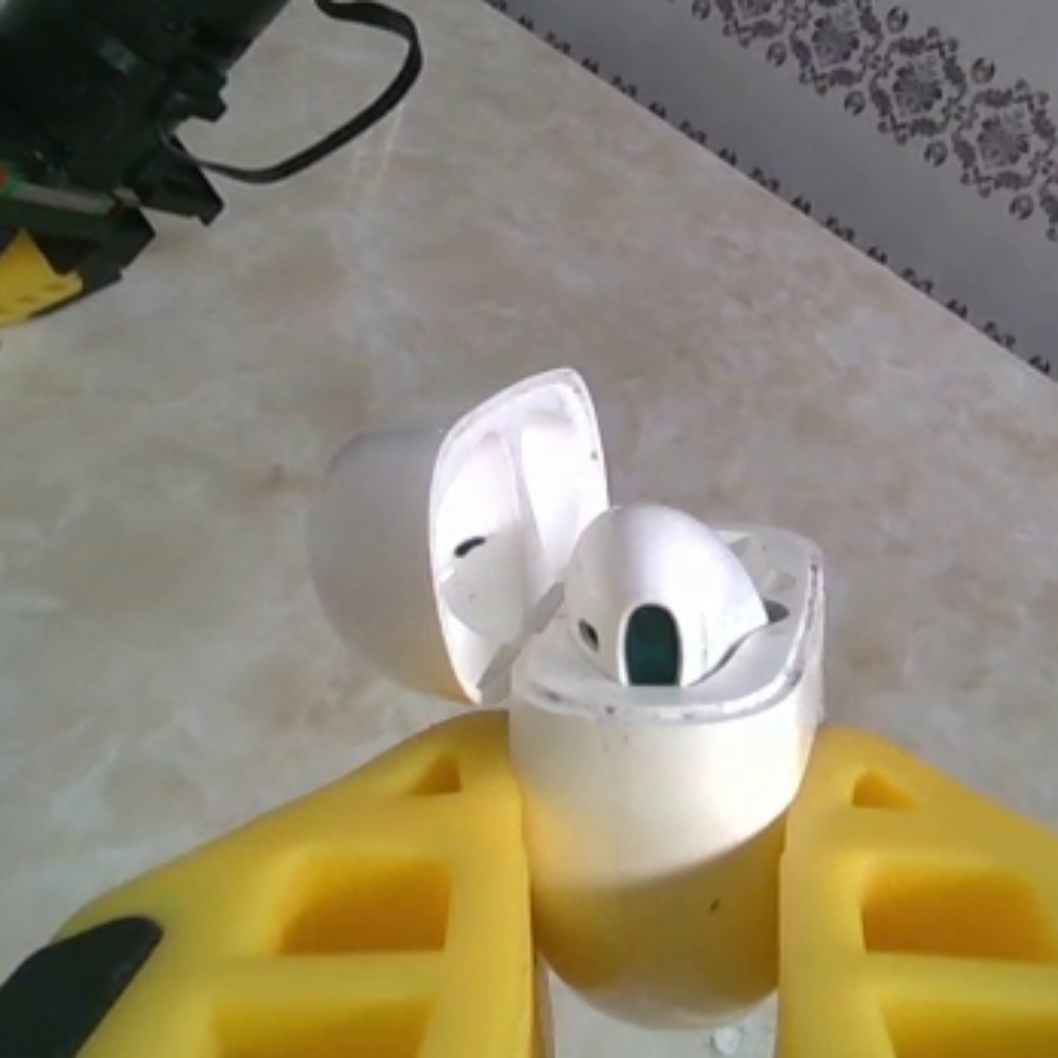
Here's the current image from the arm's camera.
- For an arm entering from the left edge of the camera's view, which of the lid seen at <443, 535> or the earbud seen at <660, 602> is first in line?
- The lid
- If you reflected this image in a mirror held along its side edge, would the reflection show the earbud seen at <660, 602> to the right or left of the lid?
- Left
